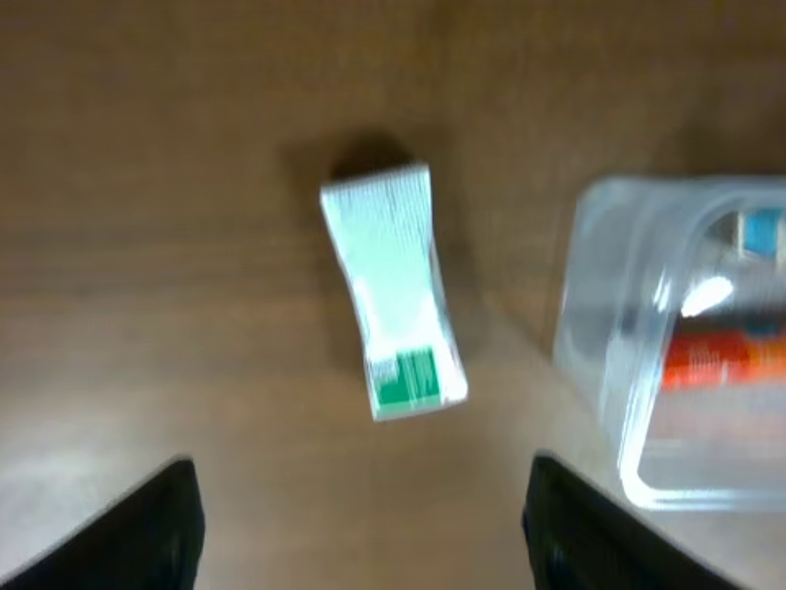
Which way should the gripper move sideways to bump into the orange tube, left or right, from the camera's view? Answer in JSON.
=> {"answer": "right"}
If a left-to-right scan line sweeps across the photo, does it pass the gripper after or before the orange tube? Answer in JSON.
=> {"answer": "before"}
